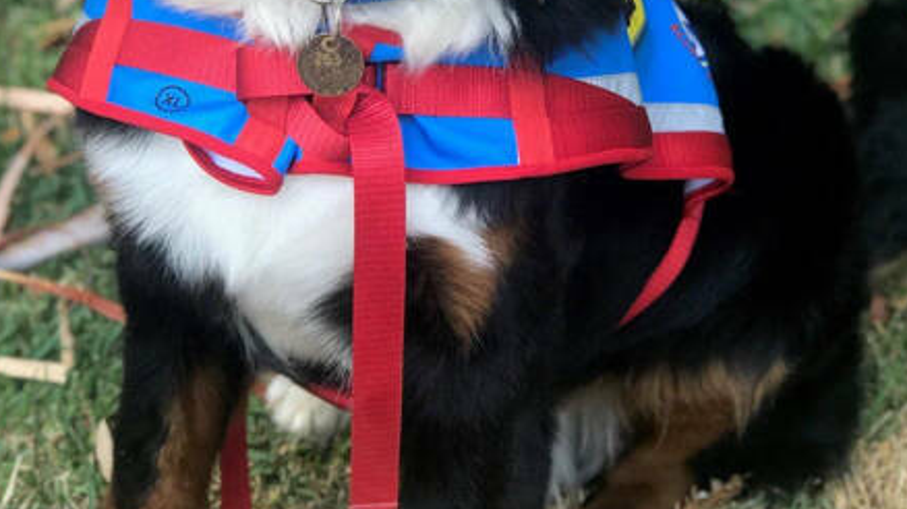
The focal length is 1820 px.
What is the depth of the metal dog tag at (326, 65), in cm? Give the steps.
Opposite edges: (296, 65), (365, 65)
Real size: about 7.0 cm
Size in the image = 365 - 296 = 69 px
Depth = focal length * real size / size in the image = 1820 * 7.0 / 69 = 184.6 cm
